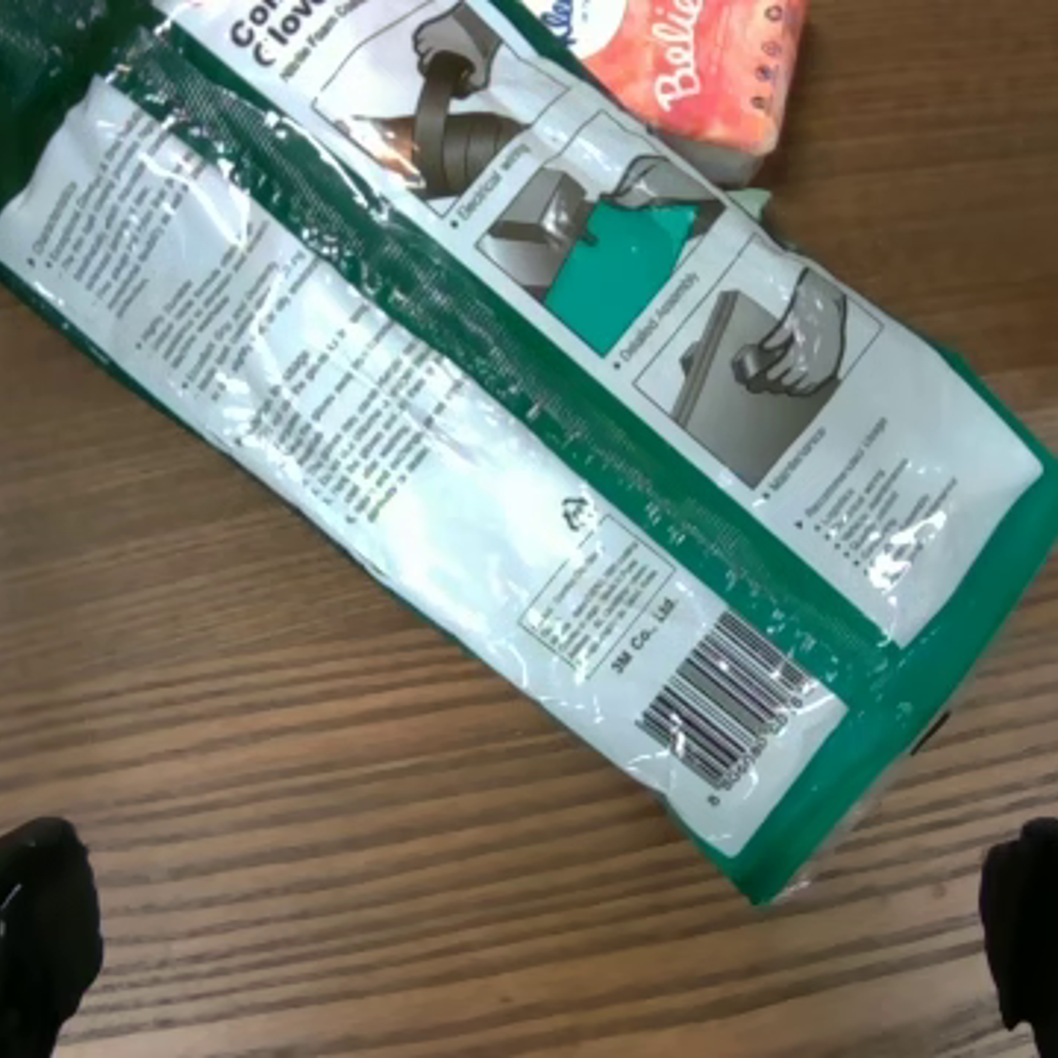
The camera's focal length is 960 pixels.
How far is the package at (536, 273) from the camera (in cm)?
22.7
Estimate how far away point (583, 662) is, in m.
0.229
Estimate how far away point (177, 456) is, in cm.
24.9
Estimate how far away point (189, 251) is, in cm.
21.8
